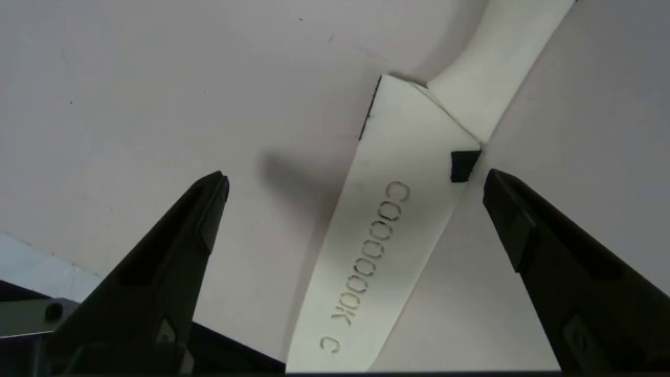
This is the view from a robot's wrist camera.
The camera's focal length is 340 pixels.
<question>Can you tell how far pixel <131, 79> is from the camera?</question>
<answer>15.1 cm</answer>
<question>Let me know how far beyond pixel <443, 179> pixel <470, 332> sits along the viewing direction.</question>
<answer>3.4 cm</answer>
<question>what is distance of the knife located at <398, 241> to the camera</question>
<answer>14.4 cm</answer>
<question>what depth is pixel <419, 50> at</question>
<answer>12.7 cm</answer>
<question>What's farther from the viewpoint: pixel <618, 203> or pixel <29, 38>?</question>
<answer>pixel <29, 38></answer>
<question>How much distance separates the camera from pixel <468, 92>?</question>
<answer>11.8 cm</answer>
<question>Please give distance of the knife located at <398, 241> from pixel <468, 92>.</question>
<answer>6.5 cm</answer>
